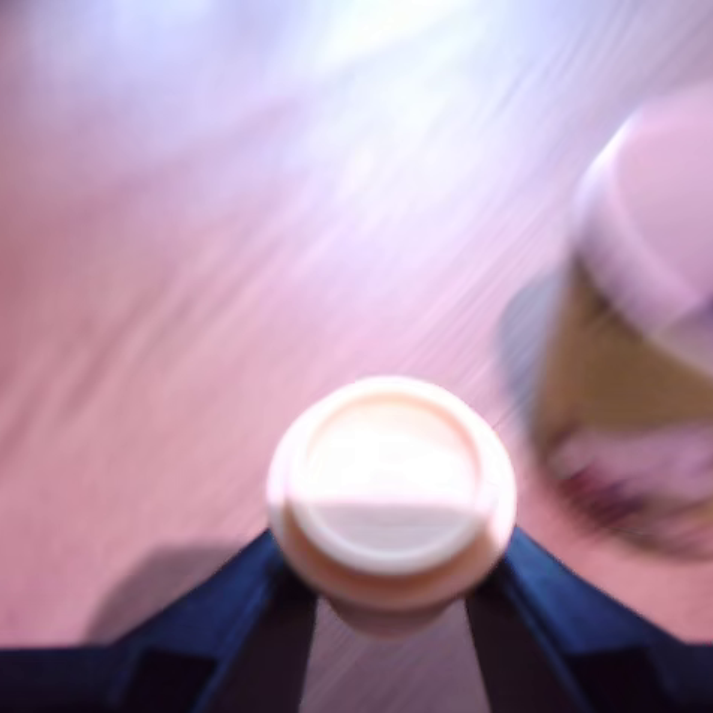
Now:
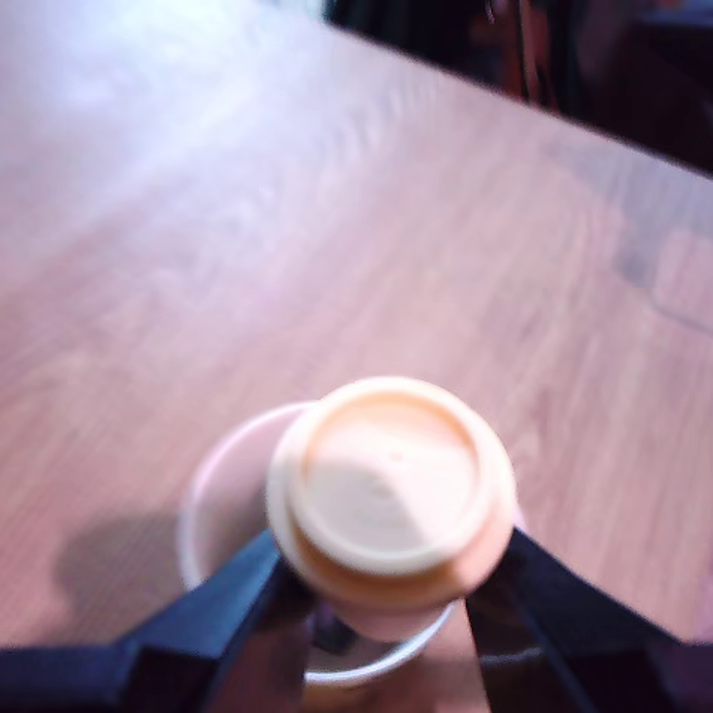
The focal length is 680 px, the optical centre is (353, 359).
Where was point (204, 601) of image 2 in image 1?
on the gripper
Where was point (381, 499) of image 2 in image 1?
moved
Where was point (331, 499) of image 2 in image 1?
moved
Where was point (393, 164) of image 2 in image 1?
out of view
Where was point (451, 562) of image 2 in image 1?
moved
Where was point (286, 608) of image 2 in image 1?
on the gripper
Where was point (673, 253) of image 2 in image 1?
out of view
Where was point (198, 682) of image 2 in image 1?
on the gripper
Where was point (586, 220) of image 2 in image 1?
out of view
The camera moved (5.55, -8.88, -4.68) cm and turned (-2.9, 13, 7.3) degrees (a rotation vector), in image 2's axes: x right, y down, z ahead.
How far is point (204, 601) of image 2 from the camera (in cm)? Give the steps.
Match in image 1: it moves with the camera, so can't triangulate
Depth ≈ 9.1 cm
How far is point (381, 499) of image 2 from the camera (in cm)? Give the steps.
Match in image 1: it moved, so can't triangulate
Depth ≈ 8.9 cm
